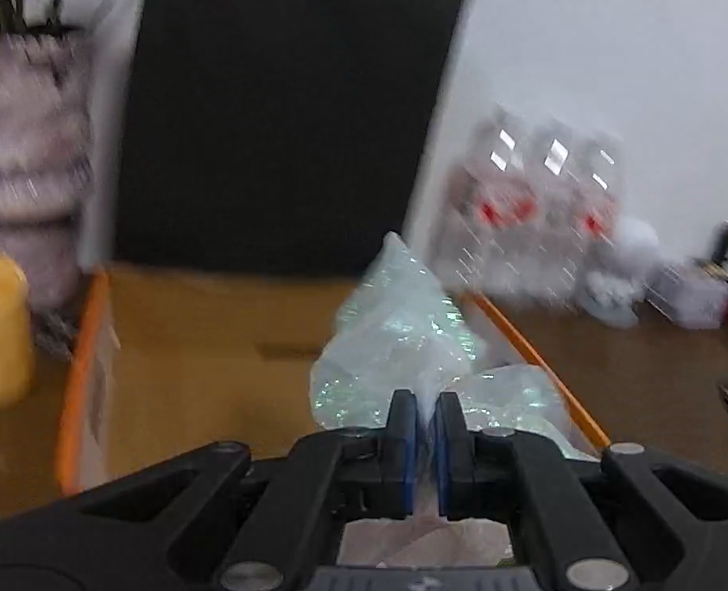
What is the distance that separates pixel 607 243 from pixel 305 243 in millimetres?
382

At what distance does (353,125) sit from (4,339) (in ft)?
1.013

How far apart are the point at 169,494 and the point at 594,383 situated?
21.63 inches

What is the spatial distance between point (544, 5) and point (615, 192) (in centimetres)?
23.2

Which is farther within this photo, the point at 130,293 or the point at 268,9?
the point at 130,293

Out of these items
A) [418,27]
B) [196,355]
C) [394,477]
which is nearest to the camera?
[394,477]

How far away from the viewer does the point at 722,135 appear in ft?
2.224

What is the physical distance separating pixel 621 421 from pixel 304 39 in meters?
0.434

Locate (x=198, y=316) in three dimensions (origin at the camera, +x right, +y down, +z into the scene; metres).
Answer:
(-0.132, 0.017, 0.460)

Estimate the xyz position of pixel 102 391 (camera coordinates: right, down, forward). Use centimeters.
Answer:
(-18.2, 6.7, 37.9)

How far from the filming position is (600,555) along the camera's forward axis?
0.201ft

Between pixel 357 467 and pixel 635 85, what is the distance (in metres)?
0.667

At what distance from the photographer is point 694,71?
620mm

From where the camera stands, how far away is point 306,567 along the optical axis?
2.53 inches

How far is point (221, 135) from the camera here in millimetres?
436

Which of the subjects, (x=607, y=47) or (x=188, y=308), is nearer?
(x=188, y=308)

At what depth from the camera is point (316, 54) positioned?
420 millimetres

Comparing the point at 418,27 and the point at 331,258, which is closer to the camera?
the point at 418,27

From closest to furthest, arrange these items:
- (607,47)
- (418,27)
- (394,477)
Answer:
1. (394,477)
2. (418,27)
3. (607,47)

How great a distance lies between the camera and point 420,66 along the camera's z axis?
44.0 centimetres

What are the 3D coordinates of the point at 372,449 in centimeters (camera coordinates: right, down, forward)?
(0.1, 2.8, 10.5)

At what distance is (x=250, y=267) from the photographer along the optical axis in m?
0.499

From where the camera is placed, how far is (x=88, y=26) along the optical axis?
447 millimetres
